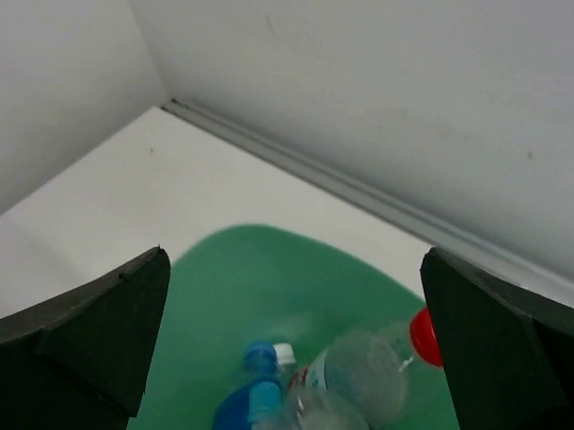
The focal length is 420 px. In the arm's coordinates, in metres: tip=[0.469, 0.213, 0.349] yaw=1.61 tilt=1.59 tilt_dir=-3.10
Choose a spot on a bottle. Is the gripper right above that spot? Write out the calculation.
Bottle: at (366, 366)
Spot straight below the gripper: (325, 397)
Offset right in the image ~ 0.027 m
Offset up in the image ~ 0.010 m
Image right, in the arm's axes = (cos(yaw), sin(yaw)) = (cos(1.61), sin(1.61)) = (-0.039, 0.999)
Image up, in the arm's axes = (-sin(yaw), cos(yaw)) = (-0.999, -0.039)
Move = offset right * image right + offset up * image up = 0.027 * (-0.039, 0.999) + 0.010 * (-0.999, -0.039) = (-0.011, 0.027) m
Goal = tip + move = (0.469, 0.213) + (-0.011, 0.027) = (0.458, 0.240) m
Distance to move = sqrt((-0.011)**2 + 0.027**2) = 0.029 m
Lined up (within 0.02 m)? 0.029 >= 0.02, so no
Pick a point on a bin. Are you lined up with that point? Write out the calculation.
Bin: at (251, 283)
Spot straight below the gripper: (325, 397)
Offset right in the image ~ -0.057 m
Offset up in the image ~ 0.089 m
Image right, in the arm's axes = (cos(yaw), sin(yaw)) = (cos(1.61), sin(1.61)) = (-0.039, 0.999)
Image up, in the arm's axes = (-sin(yaw), cos(yaw)) = (-0.999, -0.039)
Move = offset right * image right + offset up * image up = -0.057 * (-0.039, 0.999) + 0.089 * (-0.999, -0.039) = (-0.087, -0.060) m
Goal = tip + move = (0.469, 0.213) + (-0.087, -0.060) = (0.382, 0.153) m
Distance to move = sqrt((-0.087)**2 + (-0.060)**2) = 0.106 m
Lined up (within 0.02 m)? 0.106 >= 0.02, so no
